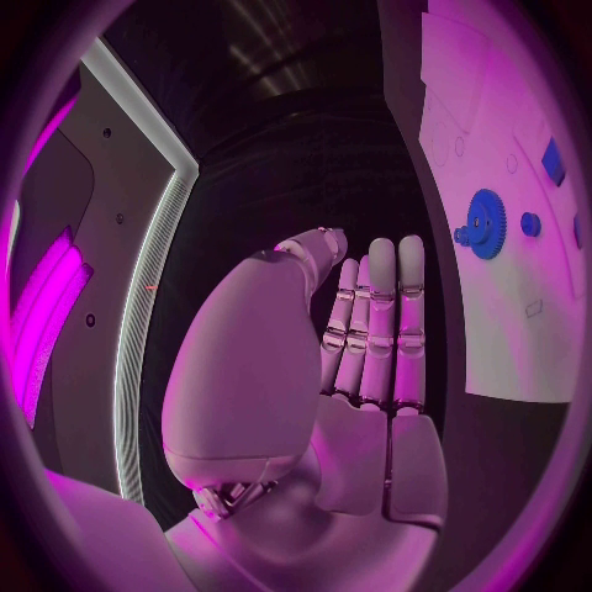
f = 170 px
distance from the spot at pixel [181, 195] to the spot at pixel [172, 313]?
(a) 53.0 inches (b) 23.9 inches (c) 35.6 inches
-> c
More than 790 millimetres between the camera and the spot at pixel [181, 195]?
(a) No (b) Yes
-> b
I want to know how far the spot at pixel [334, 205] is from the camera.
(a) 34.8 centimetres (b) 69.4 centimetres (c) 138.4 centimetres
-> b
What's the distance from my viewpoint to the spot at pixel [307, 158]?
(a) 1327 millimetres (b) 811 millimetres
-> b
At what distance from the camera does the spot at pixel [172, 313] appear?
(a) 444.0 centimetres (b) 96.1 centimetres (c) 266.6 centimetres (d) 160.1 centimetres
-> b
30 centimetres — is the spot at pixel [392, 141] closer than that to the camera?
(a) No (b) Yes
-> a
